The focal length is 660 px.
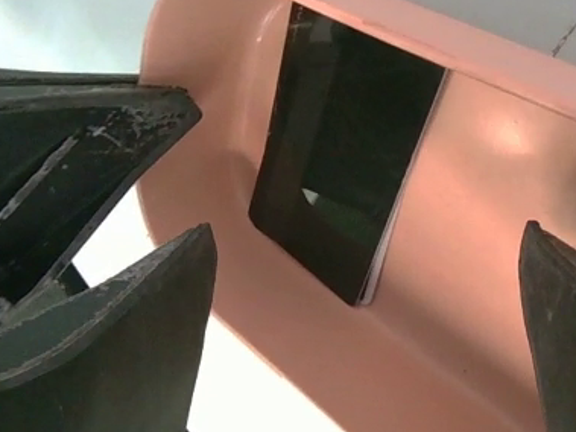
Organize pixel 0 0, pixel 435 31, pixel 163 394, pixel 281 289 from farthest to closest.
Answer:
1. pixel 0 0
2. pixel 281 289
3. pixel 435 31
4. pixel 163 394

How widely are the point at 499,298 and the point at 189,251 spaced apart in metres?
0.09

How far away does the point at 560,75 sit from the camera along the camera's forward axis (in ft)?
0.45

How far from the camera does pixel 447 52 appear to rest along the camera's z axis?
0.407ft

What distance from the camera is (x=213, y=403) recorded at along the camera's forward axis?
29.5 cm

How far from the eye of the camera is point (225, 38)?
0.686 ft

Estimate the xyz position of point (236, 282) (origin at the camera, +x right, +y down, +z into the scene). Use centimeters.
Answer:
(-1.6, 2.1, 21.7)

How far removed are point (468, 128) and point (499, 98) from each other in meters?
0.01

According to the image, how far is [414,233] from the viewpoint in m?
0.19

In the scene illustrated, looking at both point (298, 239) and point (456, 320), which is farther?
point (298, 239)

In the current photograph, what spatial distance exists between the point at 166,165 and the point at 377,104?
7.9 centimetres

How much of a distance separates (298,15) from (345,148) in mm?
44

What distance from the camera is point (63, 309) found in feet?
0.34

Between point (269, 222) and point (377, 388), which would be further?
point (269, 222)

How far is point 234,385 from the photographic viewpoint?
11.17 inches

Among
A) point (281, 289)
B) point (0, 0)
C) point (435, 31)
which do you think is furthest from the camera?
point (0, 0)

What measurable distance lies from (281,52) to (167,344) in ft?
0.39

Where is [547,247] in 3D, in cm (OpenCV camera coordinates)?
(5.1, 0.6, 12.5)

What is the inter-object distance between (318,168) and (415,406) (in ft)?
0.25

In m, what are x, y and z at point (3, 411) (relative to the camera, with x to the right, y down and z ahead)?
(-0.027, 0.019, 0.069)

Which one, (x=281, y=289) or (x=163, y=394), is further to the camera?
(x=281, y=289)

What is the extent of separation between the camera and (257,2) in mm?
203

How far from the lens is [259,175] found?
230 millimetres
